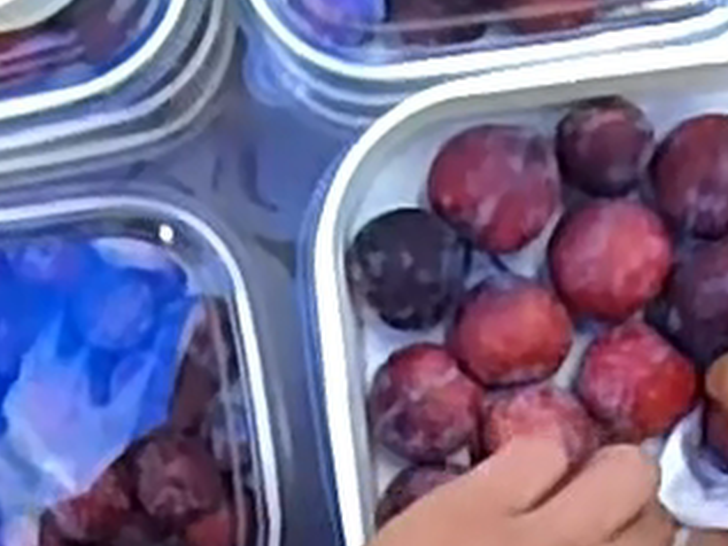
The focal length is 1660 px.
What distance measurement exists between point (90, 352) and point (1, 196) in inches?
2.98

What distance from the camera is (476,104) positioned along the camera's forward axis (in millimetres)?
457

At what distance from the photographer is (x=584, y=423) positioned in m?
0.452

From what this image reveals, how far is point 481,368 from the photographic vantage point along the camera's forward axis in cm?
45.0

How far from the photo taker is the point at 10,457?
23.96 inches

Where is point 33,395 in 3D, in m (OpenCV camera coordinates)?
(-0.122, 0.045, 0.609)

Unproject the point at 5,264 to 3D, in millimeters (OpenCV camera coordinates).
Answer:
(-134, -3, 623)

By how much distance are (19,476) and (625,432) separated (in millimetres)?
256

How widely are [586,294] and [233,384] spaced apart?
197mm

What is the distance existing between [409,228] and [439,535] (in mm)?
105

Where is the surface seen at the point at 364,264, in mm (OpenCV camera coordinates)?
(0, -2, 449)

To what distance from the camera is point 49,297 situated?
0.617 metres

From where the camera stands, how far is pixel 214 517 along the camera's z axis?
24.31 inches

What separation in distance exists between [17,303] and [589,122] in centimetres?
26.0

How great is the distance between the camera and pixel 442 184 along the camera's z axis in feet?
1.476

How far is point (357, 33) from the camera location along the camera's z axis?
1.679 feet

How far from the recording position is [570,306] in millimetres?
456
